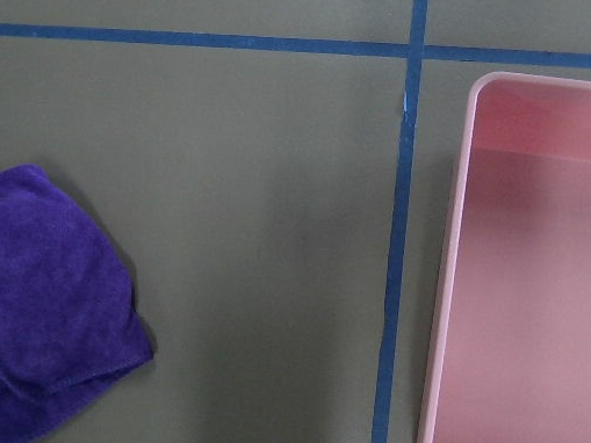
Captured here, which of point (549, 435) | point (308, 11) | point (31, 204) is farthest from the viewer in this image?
point (308, 11)

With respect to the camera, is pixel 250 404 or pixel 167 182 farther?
pixel 167 182

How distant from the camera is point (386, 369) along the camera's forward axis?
1.155 feet

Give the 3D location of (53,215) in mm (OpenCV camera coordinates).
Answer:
(-165, -4, 372)

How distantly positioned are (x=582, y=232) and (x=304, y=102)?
204 millimetres

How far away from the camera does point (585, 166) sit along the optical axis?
345mm

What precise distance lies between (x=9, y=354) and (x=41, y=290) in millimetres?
46

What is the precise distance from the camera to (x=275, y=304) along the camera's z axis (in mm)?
368

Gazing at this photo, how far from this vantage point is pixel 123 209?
0.393m

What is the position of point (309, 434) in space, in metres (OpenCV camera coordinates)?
(0.009, 0.140, 0.355)

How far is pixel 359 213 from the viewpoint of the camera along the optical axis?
1.202 ft

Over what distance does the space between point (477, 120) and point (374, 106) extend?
0.271 feet

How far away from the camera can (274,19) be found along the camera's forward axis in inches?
15.45

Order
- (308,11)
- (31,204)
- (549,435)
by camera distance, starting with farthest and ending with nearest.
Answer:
(308,11) > (31,204) > (549,435)

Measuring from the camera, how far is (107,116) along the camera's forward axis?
40.3cm

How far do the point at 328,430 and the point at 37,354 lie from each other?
20.1cm

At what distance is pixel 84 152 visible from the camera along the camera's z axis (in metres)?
0.403

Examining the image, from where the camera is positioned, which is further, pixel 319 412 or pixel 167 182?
pixel 167 182

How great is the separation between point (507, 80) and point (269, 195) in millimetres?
177

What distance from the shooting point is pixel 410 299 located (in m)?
0.355

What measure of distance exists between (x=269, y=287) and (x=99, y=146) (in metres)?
0.166

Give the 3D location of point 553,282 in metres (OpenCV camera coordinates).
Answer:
(0.165, 0.039, 0.340)
